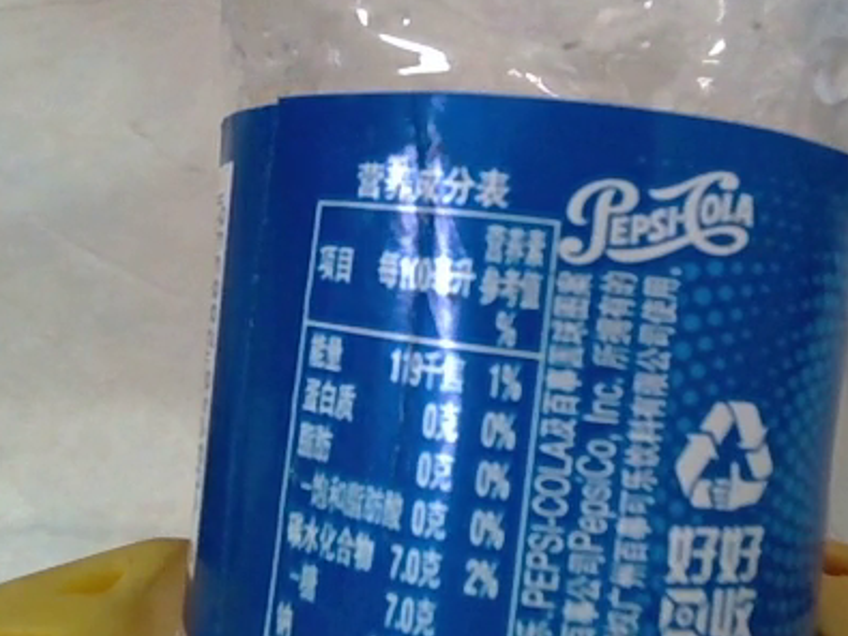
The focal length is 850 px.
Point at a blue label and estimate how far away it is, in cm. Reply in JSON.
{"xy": [535, 334], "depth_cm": 5.1}
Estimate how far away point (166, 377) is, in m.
0.293
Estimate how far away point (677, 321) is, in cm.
5.2
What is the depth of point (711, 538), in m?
0.053
